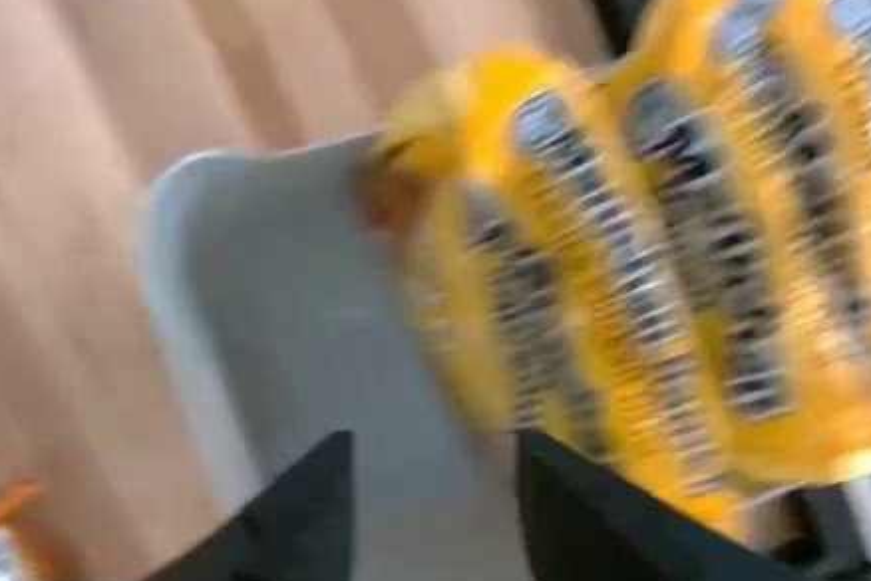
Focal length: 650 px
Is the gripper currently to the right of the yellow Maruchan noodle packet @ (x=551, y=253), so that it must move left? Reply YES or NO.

NO

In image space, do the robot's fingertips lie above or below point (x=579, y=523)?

above

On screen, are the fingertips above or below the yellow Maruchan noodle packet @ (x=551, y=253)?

below

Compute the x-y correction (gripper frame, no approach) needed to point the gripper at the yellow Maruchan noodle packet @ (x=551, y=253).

right: 28 mm, up: 23 mm

